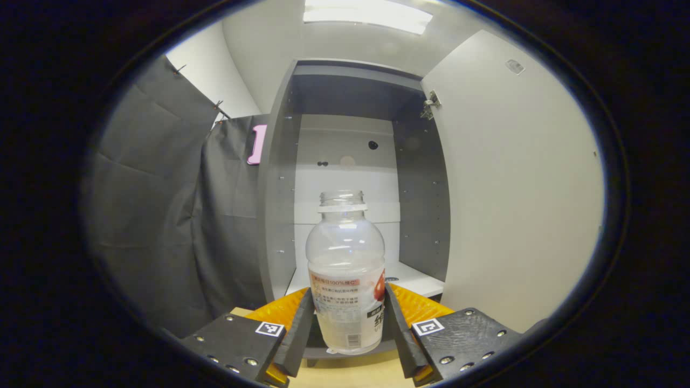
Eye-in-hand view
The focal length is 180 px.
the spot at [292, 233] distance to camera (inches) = 19.3
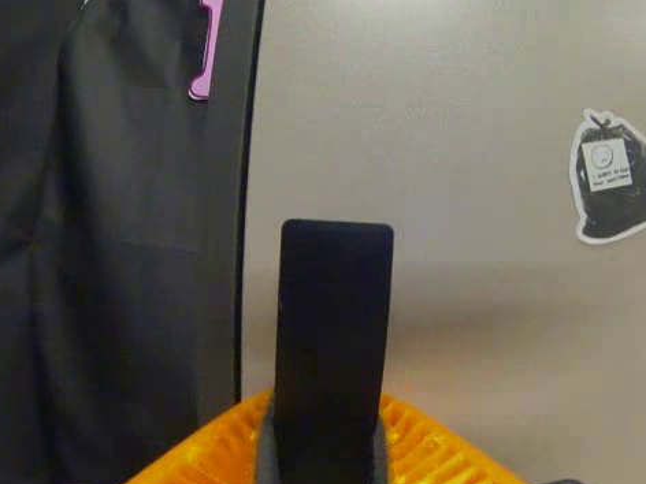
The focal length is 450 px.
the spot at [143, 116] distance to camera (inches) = 18.7
